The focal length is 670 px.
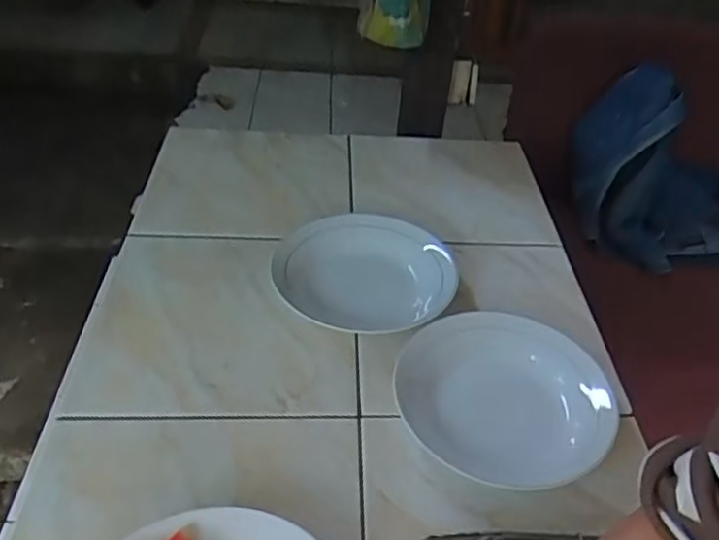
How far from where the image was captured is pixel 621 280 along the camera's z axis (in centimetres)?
139.3

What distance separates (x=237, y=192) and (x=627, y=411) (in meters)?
0.643

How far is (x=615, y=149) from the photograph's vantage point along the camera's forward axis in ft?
4.787

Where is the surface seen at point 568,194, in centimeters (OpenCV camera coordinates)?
(45.2, -16.3, 143.2)

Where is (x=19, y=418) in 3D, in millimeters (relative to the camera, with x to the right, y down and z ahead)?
(-774, 338, 1598)

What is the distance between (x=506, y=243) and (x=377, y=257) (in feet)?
0.656

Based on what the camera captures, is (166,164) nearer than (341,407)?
No

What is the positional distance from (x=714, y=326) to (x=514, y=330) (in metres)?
0.865

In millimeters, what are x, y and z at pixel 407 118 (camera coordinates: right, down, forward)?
(87, -276, 1223)

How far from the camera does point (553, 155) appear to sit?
1460 millimetres

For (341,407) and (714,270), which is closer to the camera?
(341,407)

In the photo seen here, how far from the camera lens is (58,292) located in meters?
1.935

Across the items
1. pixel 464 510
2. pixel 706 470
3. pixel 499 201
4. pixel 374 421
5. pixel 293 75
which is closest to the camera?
pixel 706 470

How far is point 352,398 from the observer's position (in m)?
0.705

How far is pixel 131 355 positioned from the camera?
28.73 inches

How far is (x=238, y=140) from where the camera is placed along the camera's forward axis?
3.565 ft

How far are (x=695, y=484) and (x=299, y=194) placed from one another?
31.41 inches

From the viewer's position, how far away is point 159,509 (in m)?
0.617

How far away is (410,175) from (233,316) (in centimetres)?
40.6

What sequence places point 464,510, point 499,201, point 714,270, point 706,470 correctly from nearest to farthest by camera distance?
point 706,470
point 464,510
point 499,201
point 714,270

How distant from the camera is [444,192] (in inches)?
40.44

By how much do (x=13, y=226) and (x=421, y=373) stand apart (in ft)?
5.880

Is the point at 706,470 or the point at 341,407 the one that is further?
the point at 341,407
